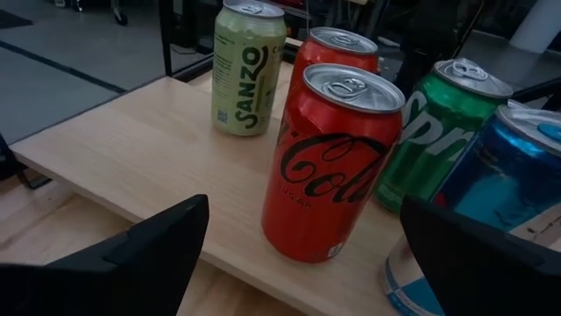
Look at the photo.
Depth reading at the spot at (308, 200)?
15.8 cm
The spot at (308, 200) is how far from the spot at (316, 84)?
6.2 cm
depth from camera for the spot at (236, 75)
26.3 cm
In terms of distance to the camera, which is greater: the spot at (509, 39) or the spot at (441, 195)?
The spot at (509, 39)
